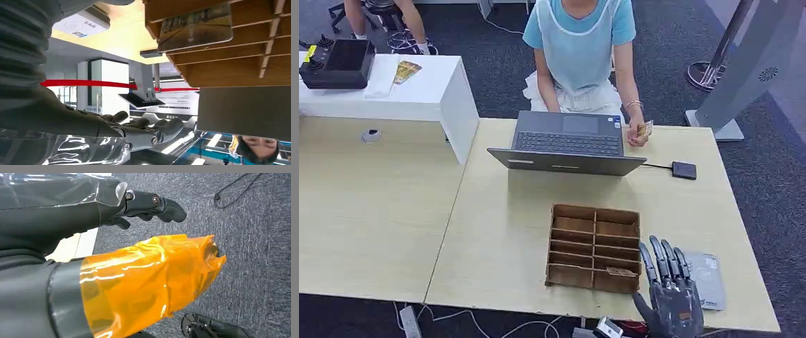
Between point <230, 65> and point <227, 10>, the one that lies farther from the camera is point <230, 65>.
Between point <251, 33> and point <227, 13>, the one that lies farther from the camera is point <251, 33>.
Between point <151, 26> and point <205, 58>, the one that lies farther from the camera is point <205, 58>.
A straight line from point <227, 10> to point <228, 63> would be 13.4 centimeters long.
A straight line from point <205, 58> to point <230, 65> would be 5.8 centimeters long.
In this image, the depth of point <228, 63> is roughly 22.9 centimeters.
